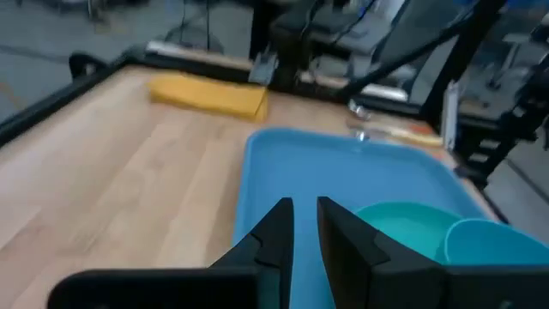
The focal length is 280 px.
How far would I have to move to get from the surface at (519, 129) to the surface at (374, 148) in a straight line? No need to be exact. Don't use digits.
Forty-six centimetres.

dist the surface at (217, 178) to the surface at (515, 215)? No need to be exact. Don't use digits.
Two hundred twenty-eight centimetres.

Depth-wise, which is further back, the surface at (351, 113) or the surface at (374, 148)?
The surface at (351, 113).

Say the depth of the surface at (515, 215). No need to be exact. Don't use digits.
One hundred eighty-six centimetres.

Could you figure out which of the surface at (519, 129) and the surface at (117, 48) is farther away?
The surface at (117, 48).

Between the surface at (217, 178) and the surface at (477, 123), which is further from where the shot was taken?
The surface at (477, 123).

